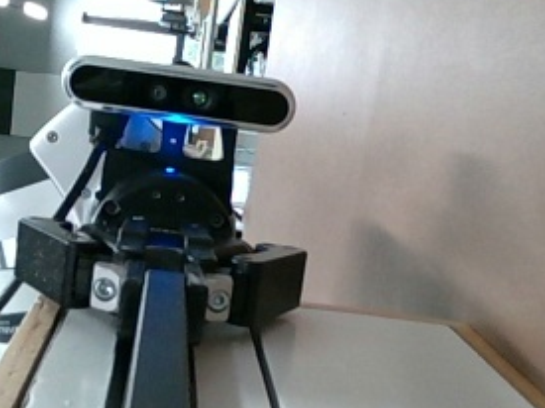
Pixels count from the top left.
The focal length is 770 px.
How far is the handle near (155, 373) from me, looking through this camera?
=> The handle near (155, 373) is at a depth of 180 millimeters.
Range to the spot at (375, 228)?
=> Looking through the camera, the spot at (375, 228) is about 580 millimeters away.
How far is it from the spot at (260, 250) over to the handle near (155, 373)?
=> The vector from the spot at (260, 250) to the handle near (155, 373) has a length of 158 millimeters.
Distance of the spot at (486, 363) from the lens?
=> Judging by eye, the spot at (486, 363) is 323 millimeters from the camera.
